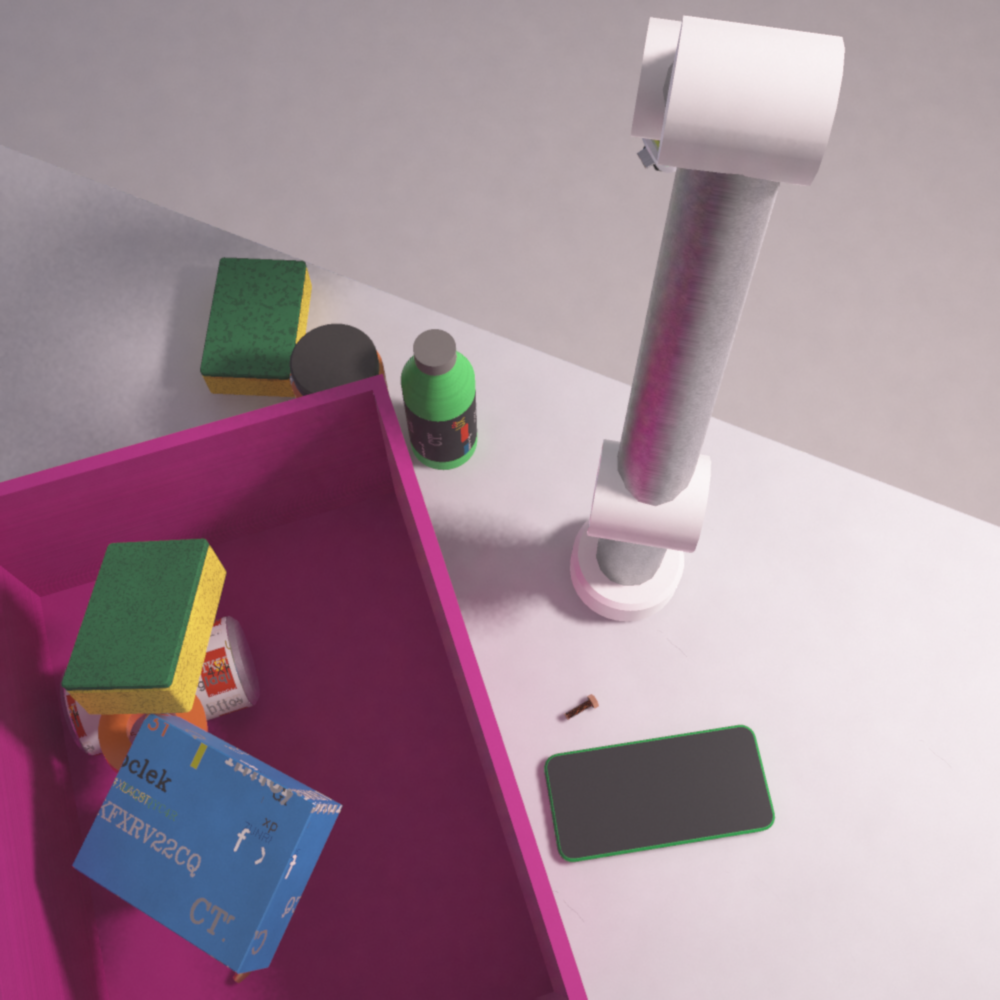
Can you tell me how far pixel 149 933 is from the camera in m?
0.736

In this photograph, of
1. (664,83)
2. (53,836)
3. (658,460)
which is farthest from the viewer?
(53,836)

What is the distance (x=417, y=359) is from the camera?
0.748 m

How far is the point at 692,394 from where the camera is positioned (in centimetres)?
59.9

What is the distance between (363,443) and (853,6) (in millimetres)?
1707

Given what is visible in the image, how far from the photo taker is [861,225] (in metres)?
1.831

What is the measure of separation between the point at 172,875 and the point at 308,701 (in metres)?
0.196

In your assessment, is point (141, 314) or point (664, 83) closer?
point (664, 83)

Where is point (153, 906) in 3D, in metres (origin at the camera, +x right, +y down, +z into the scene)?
(-0.196, 0.230, 0.617)

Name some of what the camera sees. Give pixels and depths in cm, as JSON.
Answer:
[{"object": "box", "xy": [207, 841], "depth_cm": 61.8}, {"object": "phone", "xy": [658, 793], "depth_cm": 76.7}]

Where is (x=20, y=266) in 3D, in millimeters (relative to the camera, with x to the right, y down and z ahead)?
(-419, -204, 950)

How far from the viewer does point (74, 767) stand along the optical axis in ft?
2.555

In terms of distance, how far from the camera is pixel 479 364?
91.2cm

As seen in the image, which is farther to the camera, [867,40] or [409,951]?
[867,40]

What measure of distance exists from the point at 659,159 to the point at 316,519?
1.499 ft

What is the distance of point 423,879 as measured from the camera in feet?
2.460

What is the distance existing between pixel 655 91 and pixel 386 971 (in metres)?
0.577

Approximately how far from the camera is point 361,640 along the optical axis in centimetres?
81.6
